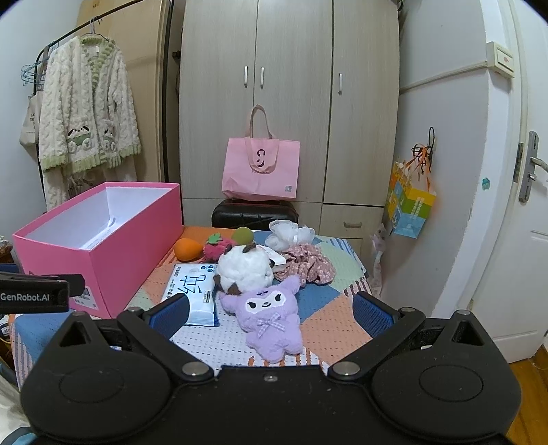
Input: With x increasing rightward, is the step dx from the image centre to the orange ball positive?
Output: No
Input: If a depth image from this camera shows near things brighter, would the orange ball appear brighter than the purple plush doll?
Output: No
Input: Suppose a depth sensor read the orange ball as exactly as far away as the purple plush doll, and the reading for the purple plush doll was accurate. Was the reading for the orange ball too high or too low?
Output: Too low
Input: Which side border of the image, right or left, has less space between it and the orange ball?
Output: Left
